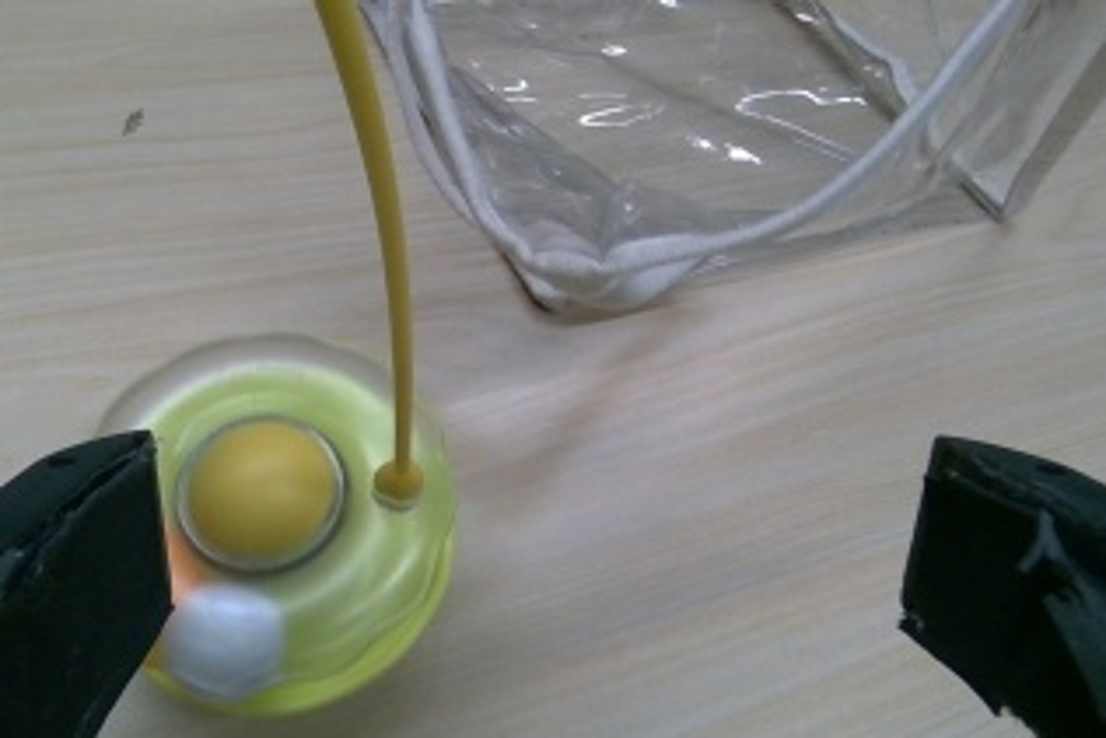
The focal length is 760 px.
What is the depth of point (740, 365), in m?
0.287
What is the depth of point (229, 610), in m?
0.156
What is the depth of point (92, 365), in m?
0.244
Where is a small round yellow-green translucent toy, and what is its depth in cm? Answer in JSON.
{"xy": [281, 526], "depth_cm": 16.4}
